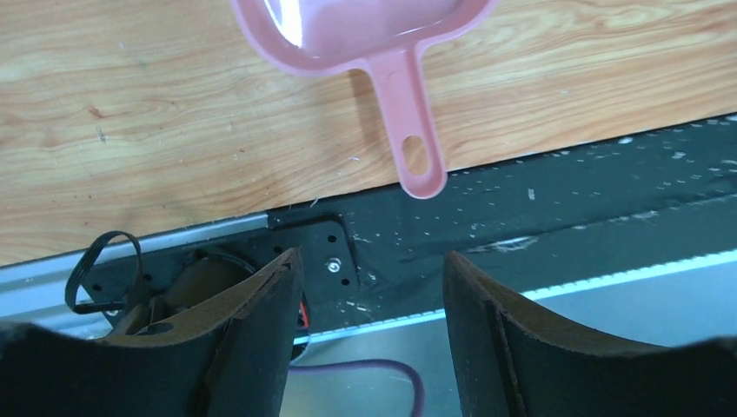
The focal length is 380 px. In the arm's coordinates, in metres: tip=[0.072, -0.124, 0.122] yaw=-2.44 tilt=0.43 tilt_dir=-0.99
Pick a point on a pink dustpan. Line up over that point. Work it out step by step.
Pink dustpan: at (321, 38)
Going straight down, the gripper lands at: (362, 160)
Offset right in the image ≈ -0.025 m
Offset up in the image ≈ 0.075 m
Image right, in the arm's axes = (cos(yaw), sin(yaw)) = (cos(-2.44), sin(-2.44)) = (-0.764, -0.645)
Image up, in the arm's axes = (-sin(yaw), cos(yaw)) = (0.645, -0.764)
Move = offset right × image right + offset up × image up = -0.025 × (-0.764, -0.645) + 0.075 × (0.645, -0.764) = (0.067, -0.041) m
Goal = tip + move = (0.072, -0.124) + (0.067, -0.041) = (0.139, -0.165) m
Length of the move = √(0.067² + (-0.041)²) = 0.079 m
Lined up to begin with (within 0.02 m)? 0.079 ≥ 0.02, so no
